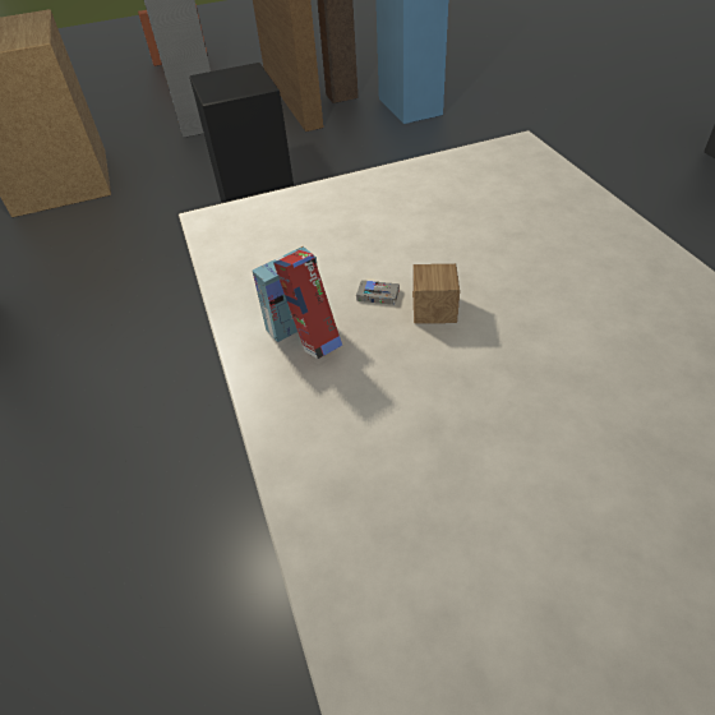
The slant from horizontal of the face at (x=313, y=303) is 70°.
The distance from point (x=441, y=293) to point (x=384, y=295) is 10.5 cm.
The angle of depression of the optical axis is 46°.
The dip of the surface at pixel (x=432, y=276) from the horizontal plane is 0°.
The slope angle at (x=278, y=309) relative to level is 90°.
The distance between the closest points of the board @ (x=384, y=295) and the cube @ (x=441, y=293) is 2.3 cm.
